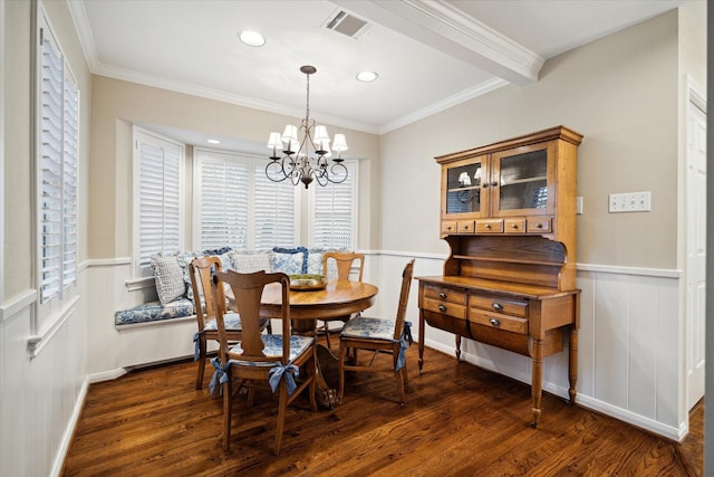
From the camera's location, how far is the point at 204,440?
2012 millimetres

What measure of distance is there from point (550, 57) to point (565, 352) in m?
2.21

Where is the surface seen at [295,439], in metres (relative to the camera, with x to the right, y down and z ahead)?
(-0.36, 1.18, 2.01)

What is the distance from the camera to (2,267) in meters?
1.07

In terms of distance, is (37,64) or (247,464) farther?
(247,464)

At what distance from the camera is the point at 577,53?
2455 mm

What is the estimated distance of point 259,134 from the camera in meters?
3.63

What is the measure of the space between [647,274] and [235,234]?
3.91m

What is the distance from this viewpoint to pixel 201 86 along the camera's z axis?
3244 mm

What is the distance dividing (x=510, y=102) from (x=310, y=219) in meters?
2.75

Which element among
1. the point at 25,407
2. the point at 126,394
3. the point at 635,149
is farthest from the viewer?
the point at 126,394

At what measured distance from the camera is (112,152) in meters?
2.89

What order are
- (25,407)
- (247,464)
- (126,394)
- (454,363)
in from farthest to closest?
(454,363), (126,394), (247,464), (25,407)

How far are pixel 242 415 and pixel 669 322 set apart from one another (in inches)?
107

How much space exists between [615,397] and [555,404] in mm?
374

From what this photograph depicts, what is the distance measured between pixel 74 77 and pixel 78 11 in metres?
0.40

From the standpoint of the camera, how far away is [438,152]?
3568 mm

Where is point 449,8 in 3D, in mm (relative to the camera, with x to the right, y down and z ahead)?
(552, -1379, 2057)

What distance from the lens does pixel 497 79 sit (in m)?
2.97

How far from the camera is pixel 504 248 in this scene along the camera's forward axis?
9.41ft

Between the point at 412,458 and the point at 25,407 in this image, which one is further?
the point at 412,458

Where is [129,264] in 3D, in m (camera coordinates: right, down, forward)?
(-2.04, 0.23, 3.09)

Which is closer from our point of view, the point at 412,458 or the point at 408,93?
the point at 412,458
